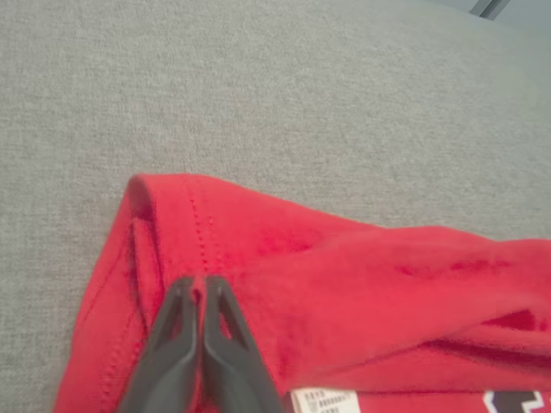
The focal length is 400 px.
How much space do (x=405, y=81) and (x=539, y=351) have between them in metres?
0.161

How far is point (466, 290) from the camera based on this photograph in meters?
0.161

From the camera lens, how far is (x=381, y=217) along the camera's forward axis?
181 mm

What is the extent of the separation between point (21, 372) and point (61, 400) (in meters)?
0.014

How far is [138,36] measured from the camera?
19.3 centimetres

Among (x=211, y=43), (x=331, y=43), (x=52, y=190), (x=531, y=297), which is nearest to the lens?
(x=52, y=190)

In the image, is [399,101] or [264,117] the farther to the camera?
[399,101]

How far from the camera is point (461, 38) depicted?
1.119 feet

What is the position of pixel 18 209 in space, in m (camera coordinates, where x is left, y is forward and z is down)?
(0.083, 0.120, 0.001)

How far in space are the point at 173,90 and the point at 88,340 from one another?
0.383 ft

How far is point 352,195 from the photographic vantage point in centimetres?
18.2

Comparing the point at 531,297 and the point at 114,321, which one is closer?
the point at 114,321

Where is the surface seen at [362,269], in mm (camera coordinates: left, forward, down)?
(-29, 144, 22)

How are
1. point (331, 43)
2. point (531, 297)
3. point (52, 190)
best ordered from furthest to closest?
point (331, 43), point (531, 297), point (52, 190)

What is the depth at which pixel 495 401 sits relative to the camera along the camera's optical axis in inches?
5.85

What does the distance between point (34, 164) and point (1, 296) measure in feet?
0.163

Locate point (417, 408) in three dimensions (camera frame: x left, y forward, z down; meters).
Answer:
(-0.045, 0.134, 0.065)

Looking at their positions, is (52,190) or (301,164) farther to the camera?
(301,164)

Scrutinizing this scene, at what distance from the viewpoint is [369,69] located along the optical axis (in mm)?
252

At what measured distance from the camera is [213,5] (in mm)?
236

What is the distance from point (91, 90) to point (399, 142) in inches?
5.88

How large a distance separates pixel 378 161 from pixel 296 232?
74mm

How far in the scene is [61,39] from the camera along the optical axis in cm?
17.2
